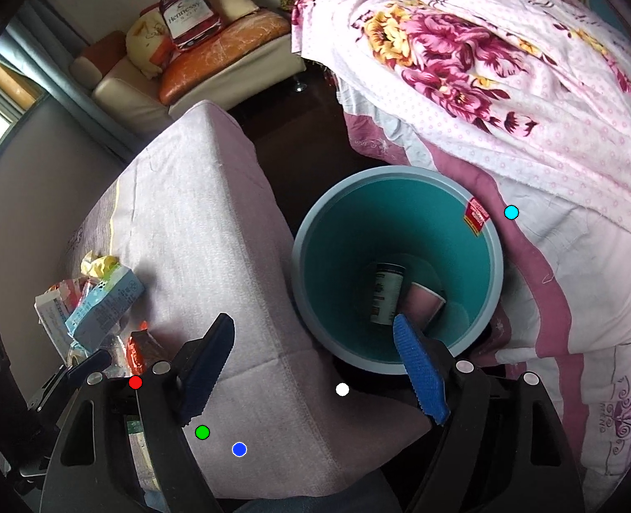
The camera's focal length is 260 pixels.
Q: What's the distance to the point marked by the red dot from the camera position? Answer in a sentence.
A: Judging by eye, the point marked by the red dot is 6.3 centimetres from the camera.
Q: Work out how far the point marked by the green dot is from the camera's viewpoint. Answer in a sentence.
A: The camera depth at the point marked by the green dot is 19.4 centimetres.
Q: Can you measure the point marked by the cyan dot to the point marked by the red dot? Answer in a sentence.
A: The estimated distance from the point marked by the red dot to the point marked by the cyan dot is 32.2 centimetres.
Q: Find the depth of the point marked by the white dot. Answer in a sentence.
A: The depth of the point marked by the white dot is 25.6 centimetres.
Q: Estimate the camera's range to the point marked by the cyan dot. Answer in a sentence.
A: Measured from the camera, the point marked by the cyan dot is 21.0 centimetres away.
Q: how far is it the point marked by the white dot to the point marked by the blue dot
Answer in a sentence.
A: The real-world distance between the point marked by the white dot and the point marked by the blue dot is approximately 13.1 centimetres.
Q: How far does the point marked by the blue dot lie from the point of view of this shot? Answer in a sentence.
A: Measured from the camera, the point marked by the blue dot is 17.9 centimetres away.
